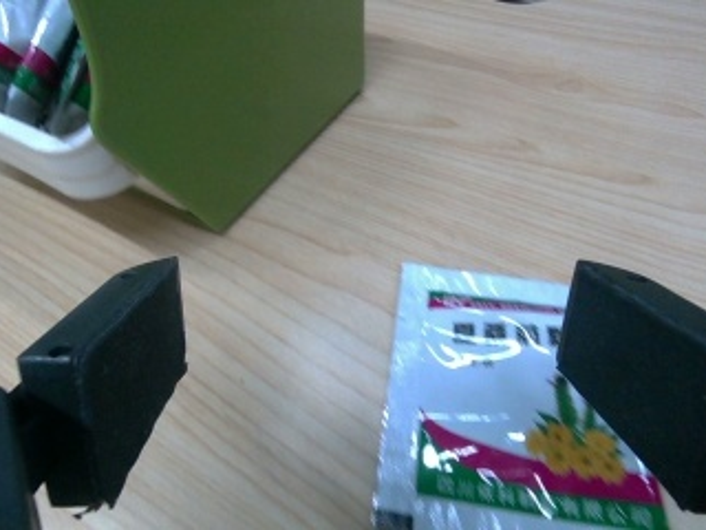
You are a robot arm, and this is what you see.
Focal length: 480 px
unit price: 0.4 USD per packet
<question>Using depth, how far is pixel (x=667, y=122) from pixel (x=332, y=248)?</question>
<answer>16.7 cm</answer>
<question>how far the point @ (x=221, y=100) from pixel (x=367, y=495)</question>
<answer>12.6 cm</answer>
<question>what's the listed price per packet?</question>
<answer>0.4 USD</answer>
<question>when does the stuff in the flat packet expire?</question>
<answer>I can't tell the expiry date from this photo.</answer>
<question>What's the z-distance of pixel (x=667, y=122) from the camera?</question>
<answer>22.6 cm</answer>
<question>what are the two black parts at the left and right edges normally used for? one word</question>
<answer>Gripping</answer>
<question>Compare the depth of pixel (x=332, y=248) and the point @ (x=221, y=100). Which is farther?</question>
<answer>pixel (x=332, y=248)</answer>
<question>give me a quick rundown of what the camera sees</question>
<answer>A light wood-grain surface with a shiny printed packet lying on it, between two black gripper fingers. At the upper left there's a green panel-like object next to a white container with more packets in it.</answer>
